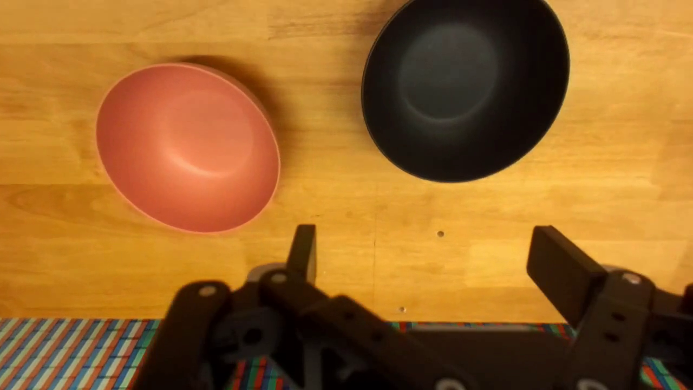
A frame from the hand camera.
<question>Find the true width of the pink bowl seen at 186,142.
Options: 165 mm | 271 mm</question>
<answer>165 mm</answer>
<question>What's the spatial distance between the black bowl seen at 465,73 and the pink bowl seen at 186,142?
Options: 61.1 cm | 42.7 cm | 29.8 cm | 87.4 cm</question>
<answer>29.8 cm</answer>
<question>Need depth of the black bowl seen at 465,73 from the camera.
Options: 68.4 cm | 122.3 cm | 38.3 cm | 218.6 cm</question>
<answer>38.3 cm</answer>
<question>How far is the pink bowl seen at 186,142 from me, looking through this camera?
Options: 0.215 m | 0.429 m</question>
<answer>0.429 m</answer>
